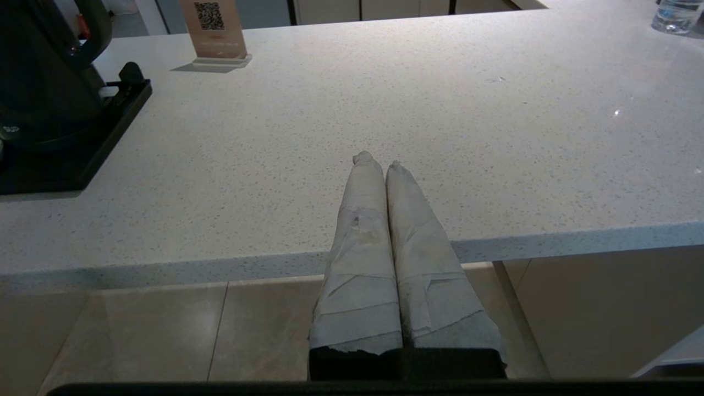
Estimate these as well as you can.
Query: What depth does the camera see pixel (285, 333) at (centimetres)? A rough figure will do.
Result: 124 centimetres
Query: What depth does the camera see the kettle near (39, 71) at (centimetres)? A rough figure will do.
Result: 40 centimetres
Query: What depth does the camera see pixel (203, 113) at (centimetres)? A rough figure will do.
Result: 50 centimetres
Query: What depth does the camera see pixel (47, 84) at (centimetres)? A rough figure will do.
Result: 41 centimetres
